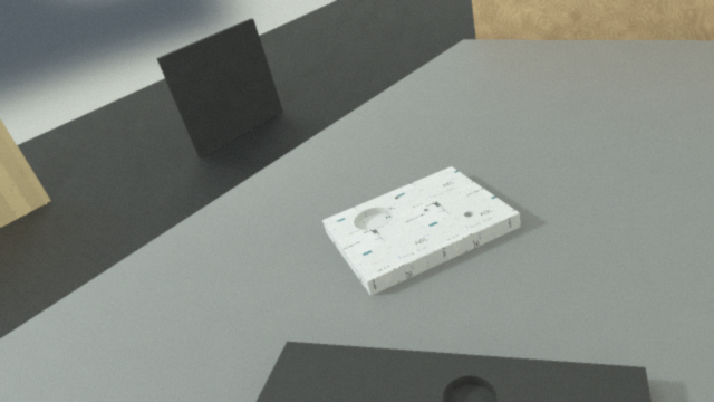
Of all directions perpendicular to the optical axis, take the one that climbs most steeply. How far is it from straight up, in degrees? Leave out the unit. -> 30
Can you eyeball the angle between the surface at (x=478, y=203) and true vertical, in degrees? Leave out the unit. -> 90
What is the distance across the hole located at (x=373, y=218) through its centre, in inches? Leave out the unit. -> 1.3
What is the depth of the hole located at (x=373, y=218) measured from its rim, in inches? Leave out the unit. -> 0.3
